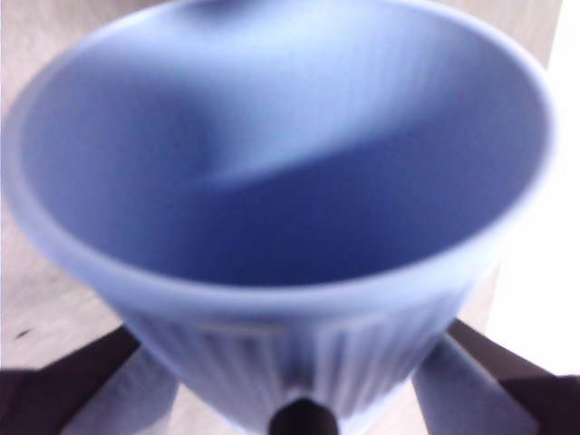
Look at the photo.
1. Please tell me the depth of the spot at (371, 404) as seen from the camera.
It's about 8.2 centimetres away.
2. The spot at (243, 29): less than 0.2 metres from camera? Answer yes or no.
Yes
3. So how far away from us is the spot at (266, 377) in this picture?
Around 6.1 centimetres.
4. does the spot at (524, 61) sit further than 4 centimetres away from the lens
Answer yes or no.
Yes
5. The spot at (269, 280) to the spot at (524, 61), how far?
9.4 centimetres
